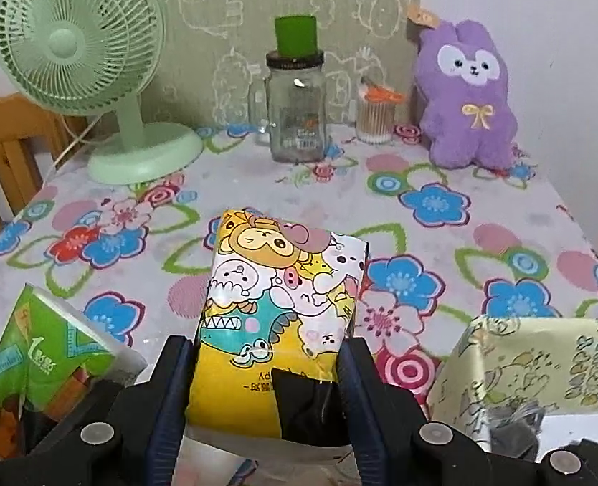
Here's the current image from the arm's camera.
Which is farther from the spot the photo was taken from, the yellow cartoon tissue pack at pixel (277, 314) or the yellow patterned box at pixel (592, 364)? yellow patterned box
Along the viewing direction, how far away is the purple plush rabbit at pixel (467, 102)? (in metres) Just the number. 0.515
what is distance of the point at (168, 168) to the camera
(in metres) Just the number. 0.564
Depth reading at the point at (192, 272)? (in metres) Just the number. 0.403
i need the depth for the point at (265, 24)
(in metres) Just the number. 0.591
